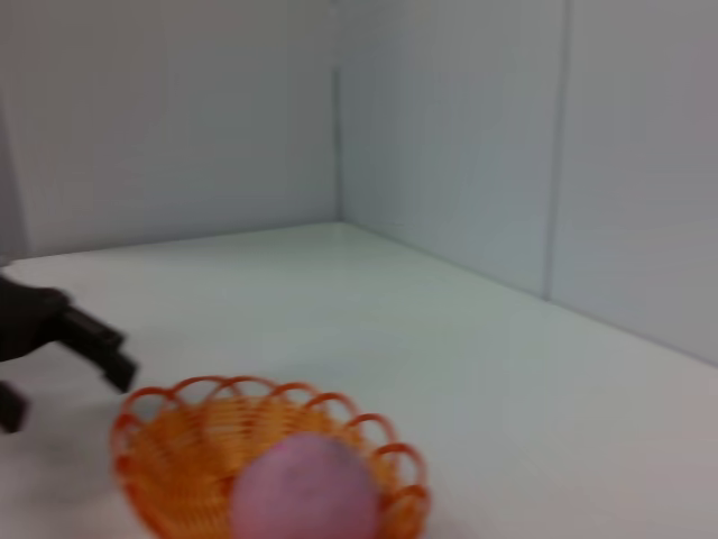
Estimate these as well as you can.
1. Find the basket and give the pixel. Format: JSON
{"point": [169, 444]}
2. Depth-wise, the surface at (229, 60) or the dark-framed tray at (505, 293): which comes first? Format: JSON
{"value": null}
